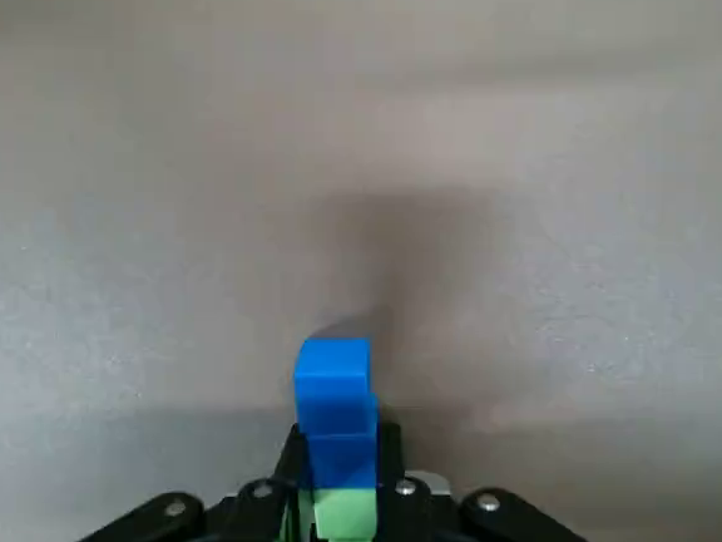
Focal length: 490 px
The camera is separated from the blue cube at (336, 375) by 5 inches.
Seen from the camera, the surface at (663, 141) lies at a depth of 5 inches.
The distance of the surface at (663, 141) from the blue cube at (336, 375) is about 4 inches.
The surface at (359, 346) sits 5 inches from the camera.
Looking through the camera, the surface at (485, 512) is about 4 inches away.
The scene depth at the surface at (588, 103) is 5 inches.
In camera coordinates, the surface at (669, 451) has a depth of 6 inches.
As far as I can tell, the surface at (196, 24) is 5 inches from the camera.
